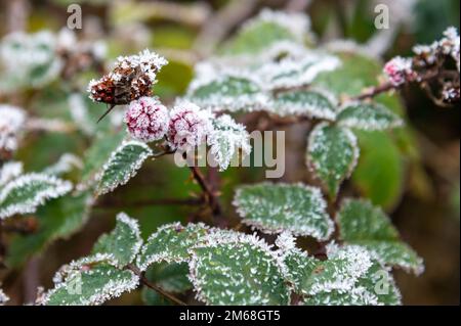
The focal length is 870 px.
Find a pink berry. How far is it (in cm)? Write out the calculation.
Pixel: (187, 126)
Endpoints: (177, 148), (198, 106)
Apparent size = sqrt((198 - 177)^2 + (148 - 106)^2) = 47 px
True size: about 1.6 cm
Depth = focal length * true size / apparent size = 870 * 1.6 / 47 = 29.6 cm
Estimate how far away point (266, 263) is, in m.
0.292
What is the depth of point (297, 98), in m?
0.363
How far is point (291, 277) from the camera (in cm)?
29.1
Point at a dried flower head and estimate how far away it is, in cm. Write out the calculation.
Pixel: (128, 79)
Endpoints: (92, 99), (164, 58)
Apparent size = sqrt((164 - 92)^2 + (99 - 58)^2) = 83 px
True size: about 2.7 cm
Depth = focal length * true size / apparent size = 870 * 2.7 / 83 = 28.3 cm
